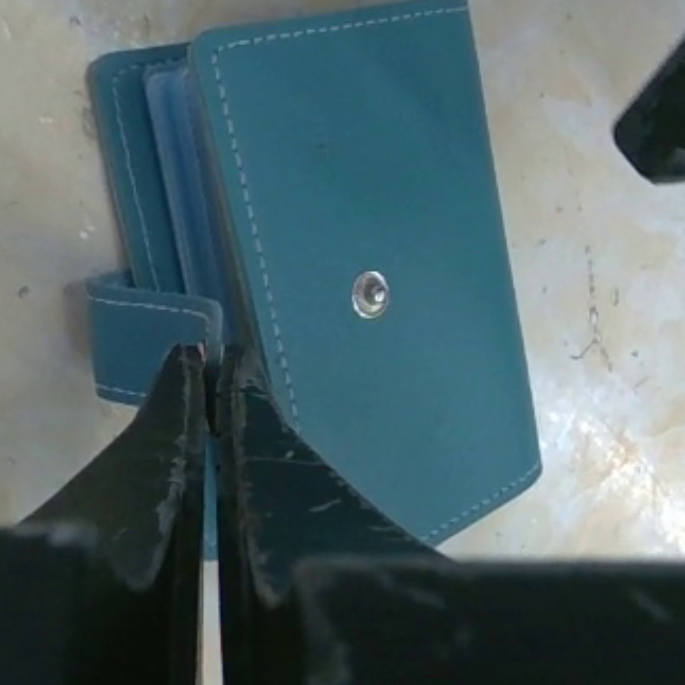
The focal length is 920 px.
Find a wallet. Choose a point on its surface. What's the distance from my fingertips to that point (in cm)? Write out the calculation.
Where the fingertips would meet: pixel (214, 373), depth: about 14.9 cm
Wallet: pixel (295, 149), depth: about 16.1 cm
Ahead = object depth - fingertip depth = 16.1 - 14.9 = 1.2 cm
Right of the fingertips: about 1.4 cm
Down from the fingertips: about -3.8 cm
Total distance = sqrt(ahead^2 + right^2 + down^2) = sqrt(1.2^2 + 1.4^2 + (-3.8)^2) = 4.2 cm
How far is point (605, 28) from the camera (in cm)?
22.0
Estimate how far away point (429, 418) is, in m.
0.178
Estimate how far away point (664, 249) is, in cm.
23.1
